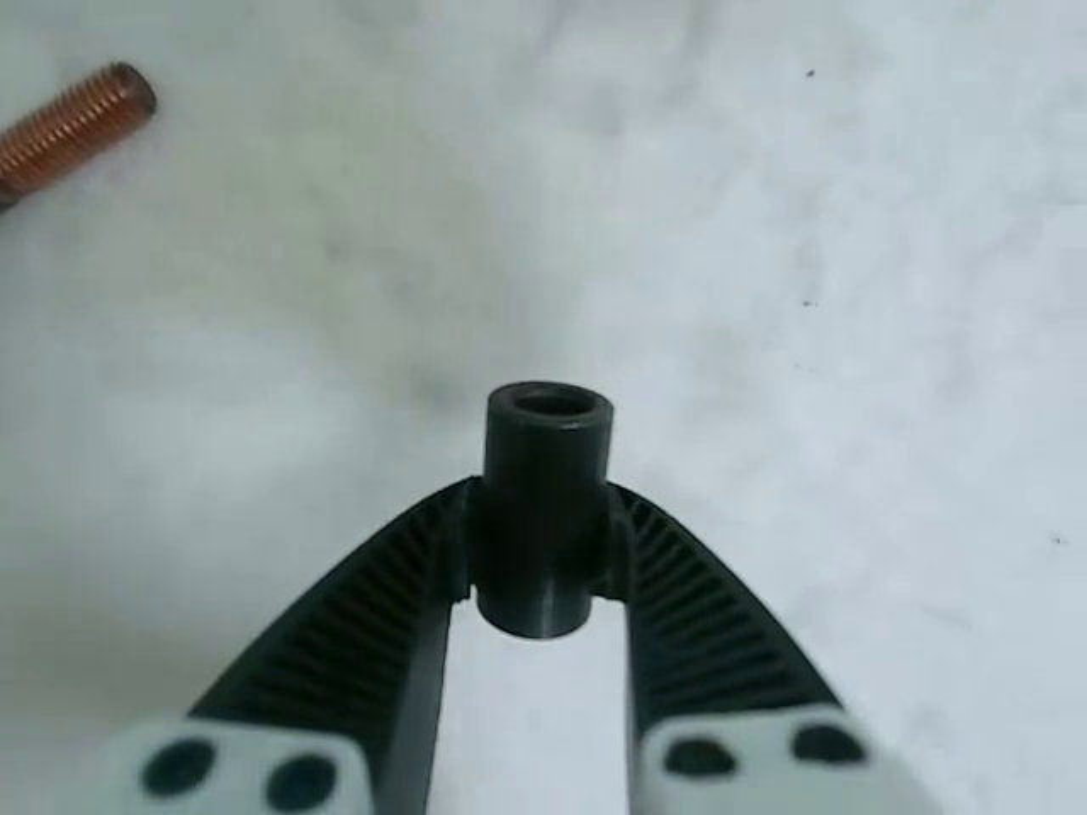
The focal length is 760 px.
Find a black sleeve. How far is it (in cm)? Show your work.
Location: (547, 445)
Edges: (538, 382), (543, 638)
Span in pixels = sqrt((543 - 538)^2 + (638 - 382)^2) = 256 px
Physical span ≈ 4.1 cm
Distance = focal length * physical span / span in pixels = 760 * 4.1 / 256 = 12.2 cm
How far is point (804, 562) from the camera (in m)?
0.158
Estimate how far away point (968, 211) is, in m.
0.137
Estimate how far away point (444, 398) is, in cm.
14.7
